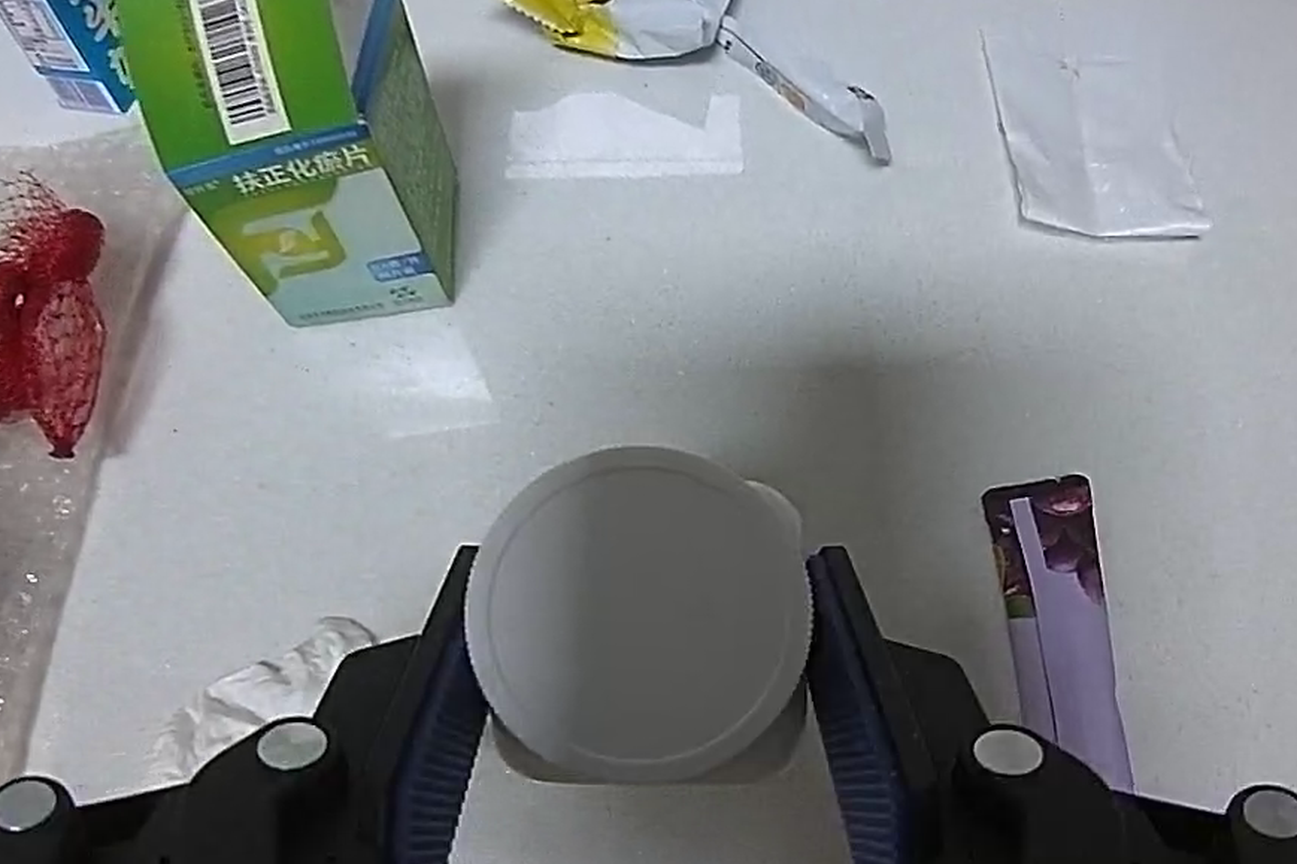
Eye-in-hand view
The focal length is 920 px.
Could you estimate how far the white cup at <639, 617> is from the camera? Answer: 3.5 in
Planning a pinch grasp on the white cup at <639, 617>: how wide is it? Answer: 1.4 in
